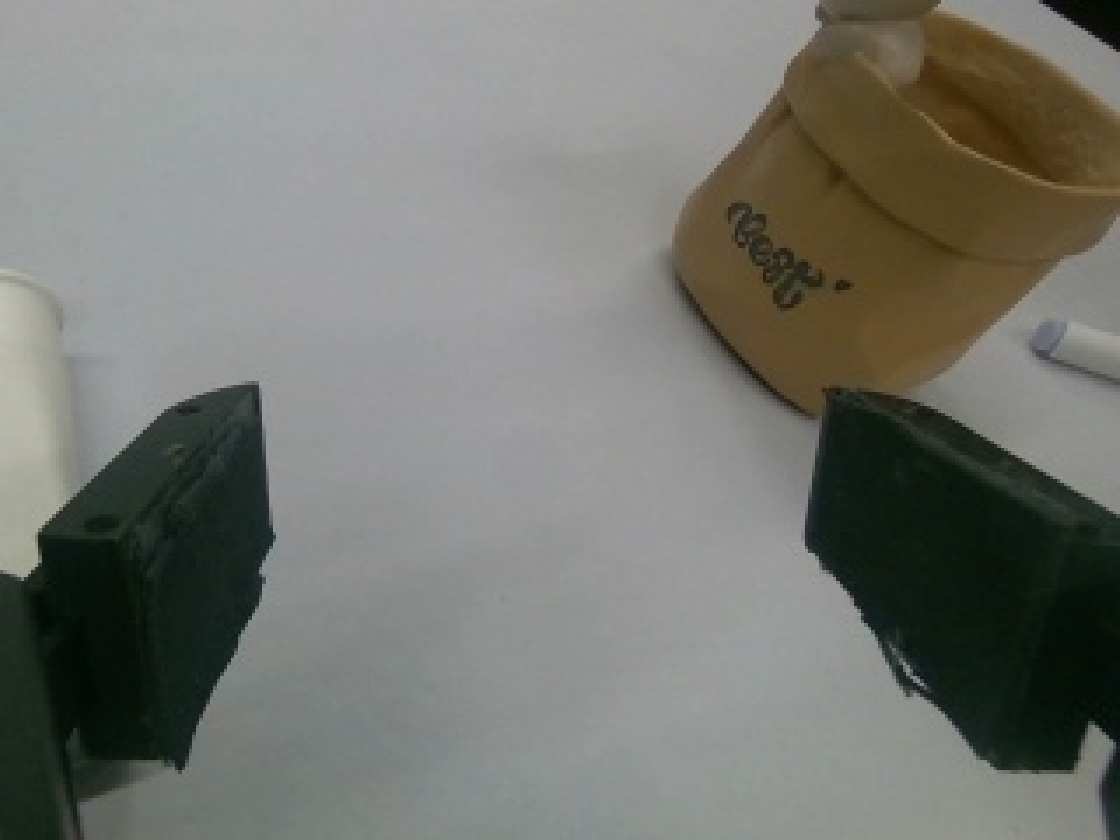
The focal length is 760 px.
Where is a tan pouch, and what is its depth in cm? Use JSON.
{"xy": [890, 208], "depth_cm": 16.1}
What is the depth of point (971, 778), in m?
0.151
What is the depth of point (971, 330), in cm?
18.0
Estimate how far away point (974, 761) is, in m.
0.153
